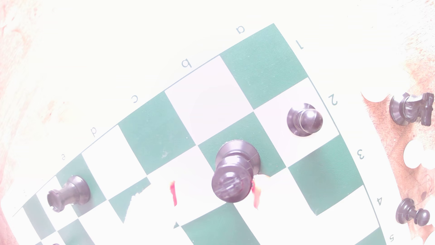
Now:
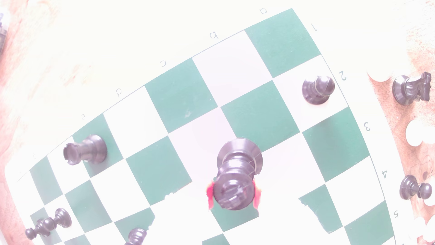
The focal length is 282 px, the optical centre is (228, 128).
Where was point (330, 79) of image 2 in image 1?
[317, 114]
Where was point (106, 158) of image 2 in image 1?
[90, 199]
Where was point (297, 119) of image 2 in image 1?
[282, 154]
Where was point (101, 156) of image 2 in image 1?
[84, 197]
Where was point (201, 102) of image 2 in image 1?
[178, 140]
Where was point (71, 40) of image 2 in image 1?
[43, 75]
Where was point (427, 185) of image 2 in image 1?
[424, 212]
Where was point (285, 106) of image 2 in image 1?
[269, 140]
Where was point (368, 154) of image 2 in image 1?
[362, 183]
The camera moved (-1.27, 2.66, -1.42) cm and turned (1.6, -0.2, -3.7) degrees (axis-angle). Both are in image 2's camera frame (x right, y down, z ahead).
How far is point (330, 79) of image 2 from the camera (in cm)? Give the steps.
Match in image 1: (317, 114)
Lens distortion: too large to triangulate
Estimated depth ≈ 14.1 cm
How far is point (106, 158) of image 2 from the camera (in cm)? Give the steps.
Match in image 1: (90, 199)
Lens distortion: too large to triangulate
Estimated depth ≈ 18.4 cm
